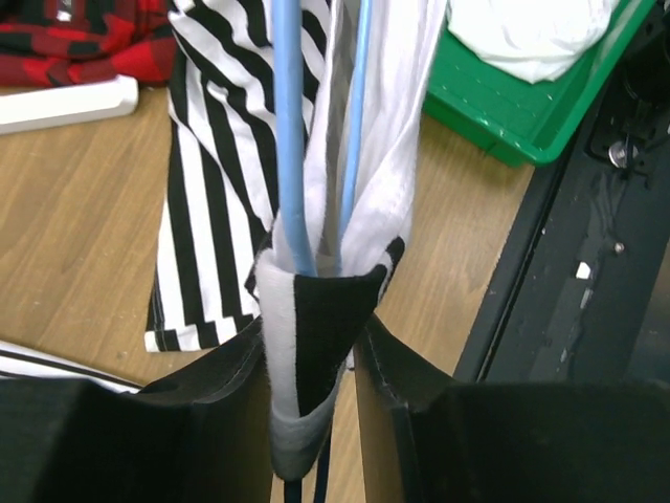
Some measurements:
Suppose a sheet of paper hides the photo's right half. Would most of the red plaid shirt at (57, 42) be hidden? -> No
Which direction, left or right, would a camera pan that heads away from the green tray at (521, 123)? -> Left
